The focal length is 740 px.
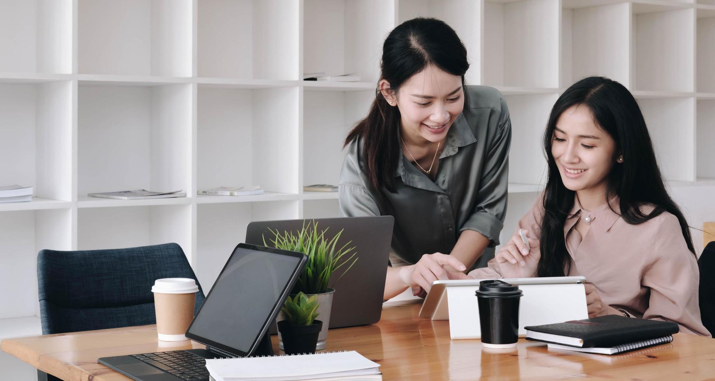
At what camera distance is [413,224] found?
2068 mm

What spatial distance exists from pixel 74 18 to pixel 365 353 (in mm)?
1767

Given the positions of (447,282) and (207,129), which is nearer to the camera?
(447,282)

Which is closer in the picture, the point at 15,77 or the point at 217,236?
the point at 15,77

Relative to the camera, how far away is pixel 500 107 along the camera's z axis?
2.10 metres

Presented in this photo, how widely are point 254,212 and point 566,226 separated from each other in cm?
168

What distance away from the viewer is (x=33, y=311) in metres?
2.78

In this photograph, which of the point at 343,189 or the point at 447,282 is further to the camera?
the point at 343,189

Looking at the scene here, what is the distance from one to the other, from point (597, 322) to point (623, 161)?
561 mm

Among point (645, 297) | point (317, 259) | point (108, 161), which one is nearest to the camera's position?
point (317, 259)

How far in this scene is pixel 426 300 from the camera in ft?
4.93

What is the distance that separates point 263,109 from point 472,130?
1272 millimetres

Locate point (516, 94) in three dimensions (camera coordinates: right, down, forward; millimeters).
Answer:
(739, -447, 3447)

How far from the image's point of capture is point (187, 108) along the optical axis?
2723 mm

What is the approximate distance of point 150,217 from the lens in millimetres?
2994

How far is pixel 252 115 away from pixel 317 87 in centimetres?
38

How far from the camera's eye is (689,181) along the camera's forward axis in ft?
12.4

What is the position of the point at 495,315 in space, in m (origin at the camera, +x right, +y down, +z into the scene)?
(0.23, 0.21, 1.23)

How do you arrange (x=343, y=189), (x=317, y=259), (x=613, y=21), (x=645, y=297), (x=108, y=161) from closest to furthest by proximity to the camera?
1. (x=317, y=259)
2. (x=645, y=297)
3. (x=343, y=189)
4. (x=108, y=161)
5. (x=613, y=21)

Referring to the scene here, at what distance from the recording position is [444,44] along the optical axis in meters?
1.80

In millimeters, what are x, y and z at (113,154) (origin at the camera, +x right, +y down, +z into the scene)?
(-952, -142, 2889)

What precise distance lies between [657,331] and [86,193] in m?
2.22

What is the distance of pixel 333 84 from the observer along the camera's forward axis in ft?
9.66
